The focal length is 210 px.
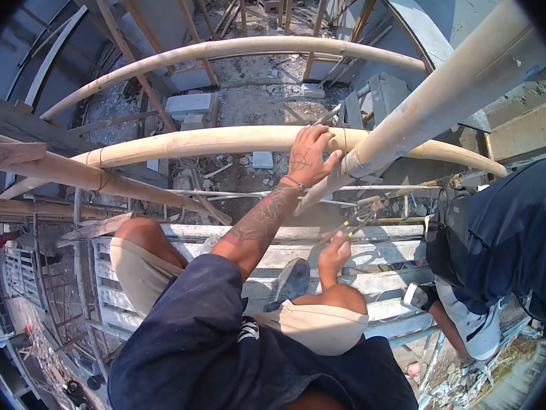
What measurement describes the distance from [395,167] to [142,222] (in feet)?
6.678

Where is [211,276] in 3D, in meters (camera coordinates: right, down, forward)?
(-0.080, 0.093, 0.254)

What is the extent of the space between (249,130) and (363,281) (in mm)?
611

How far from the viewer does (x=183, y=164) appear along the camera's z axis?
2.665 m

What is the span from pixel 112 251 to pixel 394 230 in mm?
821

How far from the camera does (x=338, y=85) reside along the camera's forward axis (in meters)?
2.740

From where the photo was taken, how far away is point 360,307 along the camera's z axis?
0.845 feet

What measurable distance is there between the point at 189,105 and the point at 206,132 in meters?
2.123

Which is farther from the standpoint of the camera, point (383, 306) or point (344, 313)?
point (383, 306)

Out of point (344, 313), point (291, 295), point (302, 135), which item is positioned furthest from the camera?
point (291, 295)

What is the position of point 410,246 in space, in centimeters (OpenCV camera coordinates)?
(53.9, 16.0, 68.1)

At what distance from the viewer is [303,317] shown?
0.278 m

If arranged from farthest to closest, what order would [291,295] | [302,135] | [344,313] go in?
1. [291,295]
2. [302,135]
3. [344,313]

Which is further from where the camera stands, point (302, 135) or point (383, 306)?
point (383, 306)

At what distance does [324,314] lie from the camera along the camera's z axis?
0.247 meters

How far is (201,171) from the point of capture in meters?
2.662

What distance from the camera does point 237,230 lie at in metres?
0.339

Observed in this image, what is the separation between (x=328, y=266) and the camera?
459mm

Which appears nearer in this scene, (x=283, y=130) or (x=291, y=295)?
(x=283, y=130)

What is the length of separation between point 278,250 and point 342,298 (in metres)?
0.409

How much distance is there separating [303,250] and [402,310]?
50.1 cm

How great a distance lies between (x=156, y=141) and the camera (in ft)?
1.447

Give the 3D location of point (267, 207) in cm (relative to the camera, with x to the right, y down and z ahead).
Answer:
(-0.9, 0.4, 38.0)
